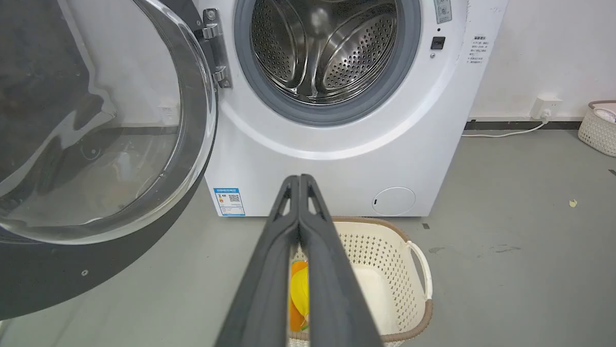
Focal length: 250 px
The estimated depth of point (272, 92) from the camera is 20.5 inches.
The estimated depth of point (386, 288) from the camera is 22.8 inches.
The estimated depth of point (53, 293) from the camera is 11.2 inches.
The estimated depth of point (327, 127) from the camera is 22.3 inches.
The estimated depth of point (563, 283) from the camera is 23.0 inches.
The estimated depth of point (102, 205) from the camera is 11.1 inches.
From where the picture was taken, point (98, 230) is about 10.2 inches away.
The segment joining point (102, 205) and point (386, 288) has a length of 22.1 inches.
